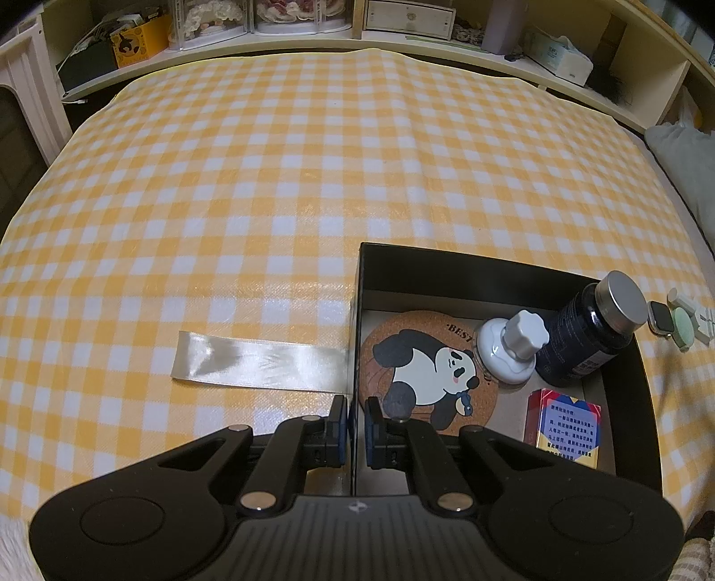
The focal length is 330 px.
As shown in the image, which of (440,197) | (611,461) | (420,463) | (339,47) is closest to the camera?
(420,463)

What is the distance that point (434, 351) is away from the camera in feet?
0.70

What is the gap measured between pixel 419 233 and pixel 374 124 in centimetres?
15.8

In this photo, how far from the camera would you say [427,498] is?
0.06 meters

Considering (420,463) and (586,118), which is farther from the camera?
(586,118)

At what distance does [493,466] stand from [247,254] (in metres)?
0.23

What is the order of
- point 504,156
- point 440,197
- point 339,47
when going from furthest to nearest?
1. point 339,47
2. point 504,156
3. point 440,197

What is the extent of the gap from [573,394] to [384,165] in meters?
0.26

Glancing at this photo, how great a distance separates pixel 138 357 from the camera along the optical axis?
19.9cm

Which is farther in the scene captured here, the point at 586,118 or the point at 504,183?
the point at 586,118

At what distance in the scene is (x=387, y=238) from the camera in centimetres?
26.3

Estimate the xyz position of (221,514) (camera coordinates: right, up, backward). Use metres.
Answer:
(-0.026, -0.037, -0.053)

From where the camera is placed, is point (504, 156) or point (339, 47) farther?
point (339, 47)

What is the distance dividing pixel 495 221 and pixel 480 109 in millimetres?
215

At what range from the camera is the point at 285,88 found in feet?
1.13

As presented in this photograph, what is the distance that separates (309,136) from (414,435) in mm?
319

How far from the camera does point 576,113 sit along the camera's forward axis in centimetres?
40.9

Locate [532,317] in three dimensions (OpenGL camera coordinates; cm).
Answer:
(11.3, 0.5, -19.6)

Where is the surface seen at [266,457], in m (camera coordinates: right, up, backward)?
(-0.023, -0.033, -0.077)

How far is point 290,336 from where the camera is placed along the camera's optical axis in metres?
0.22

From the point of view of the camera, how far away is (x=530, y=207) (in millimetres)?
298

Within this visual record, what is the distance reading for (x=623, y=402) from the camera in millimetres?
184

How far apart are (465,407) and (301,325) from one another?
120 millimetres
